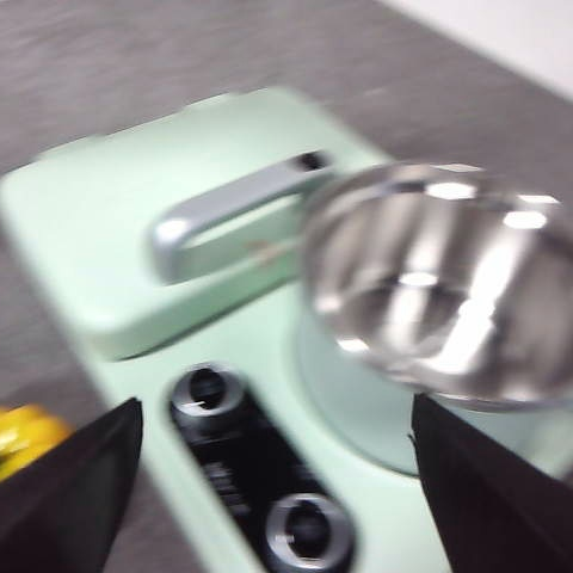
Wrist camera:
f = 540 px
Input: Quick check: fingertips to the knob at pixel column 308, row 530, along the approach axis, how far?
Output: 8.6 centimetres
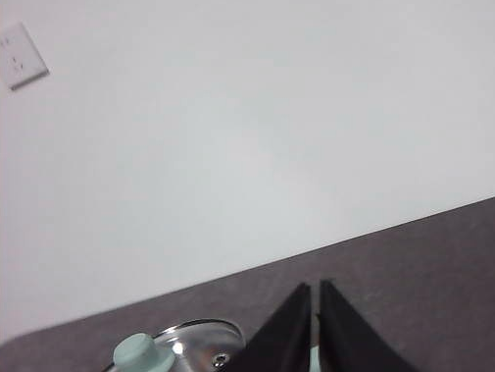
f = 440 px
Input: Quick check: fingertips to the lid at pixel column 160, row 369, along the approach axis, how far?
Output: 16.1 centimetres
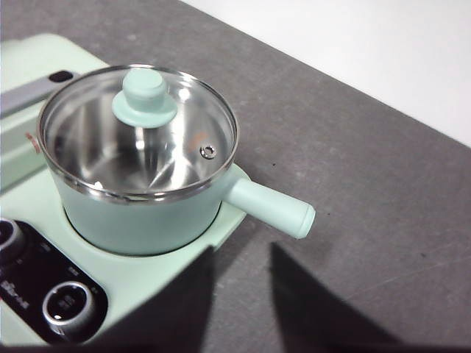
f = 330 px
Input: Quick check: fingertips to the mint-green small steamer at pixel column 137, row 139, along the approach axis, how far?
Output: 15.1 centimetres
